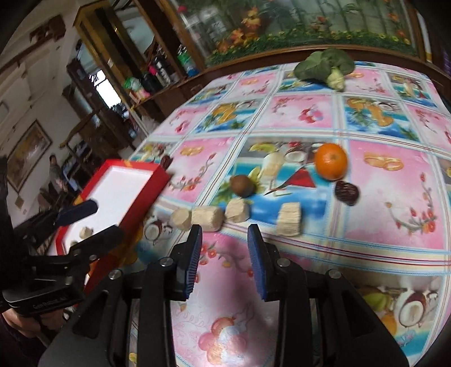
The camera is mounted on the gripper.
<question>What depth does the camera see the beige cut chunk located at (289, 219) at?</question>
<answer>12.1 cm</answer>
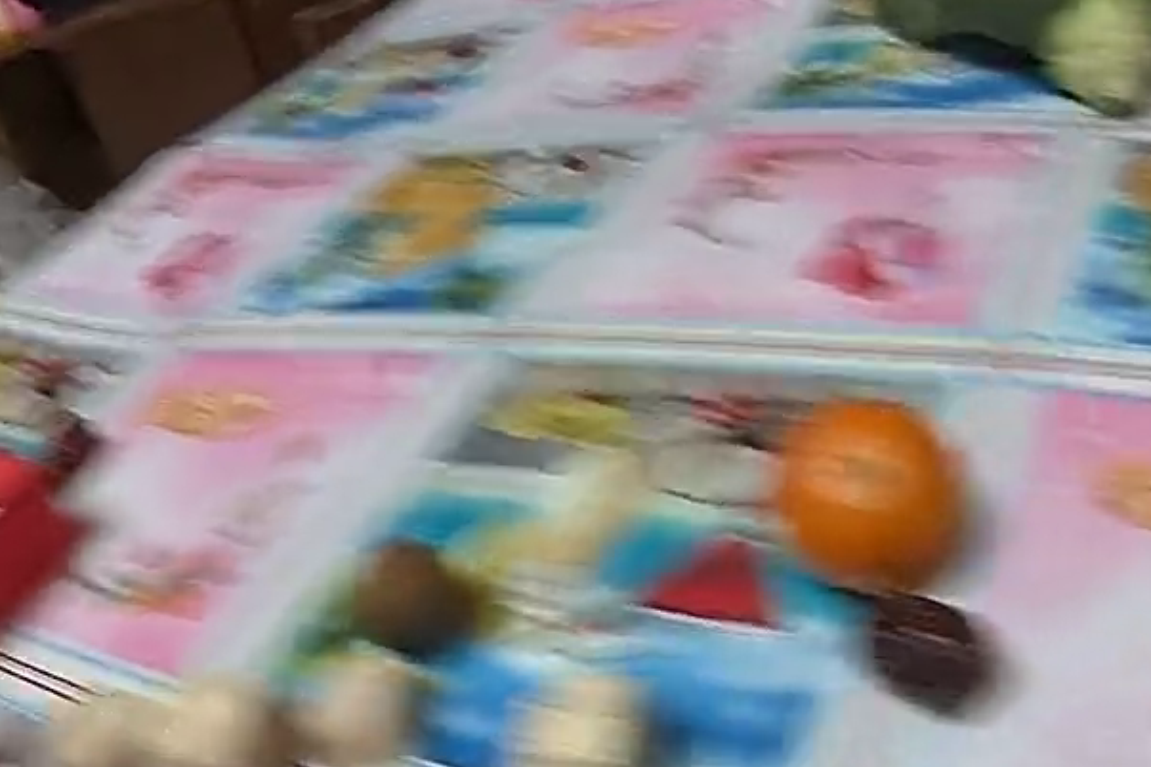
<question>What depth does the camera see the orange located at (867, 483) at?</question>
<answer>20.6 cm</answer>
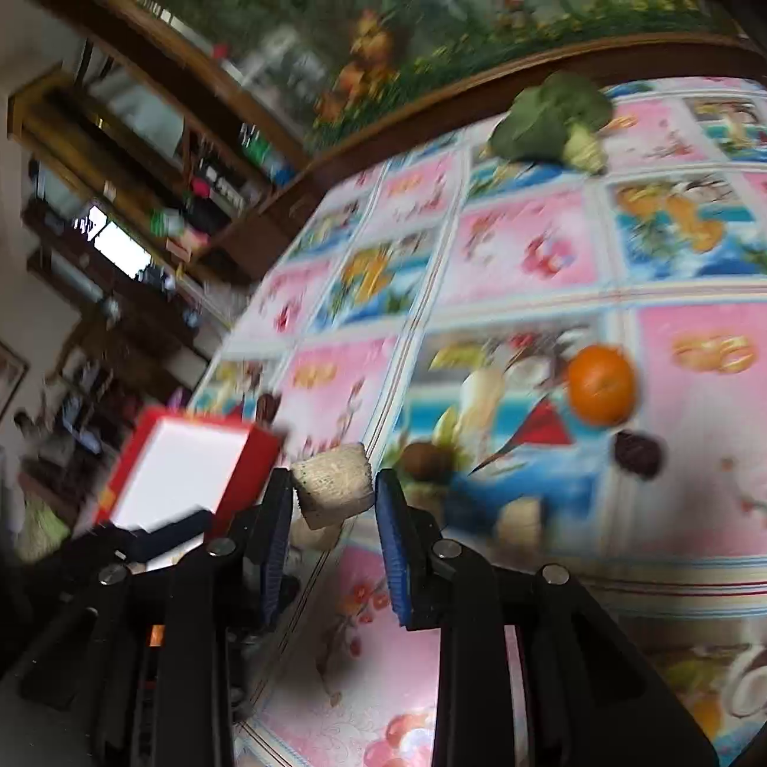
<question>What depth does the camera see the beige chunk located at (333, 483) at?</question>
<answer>11.4 cm</answer>
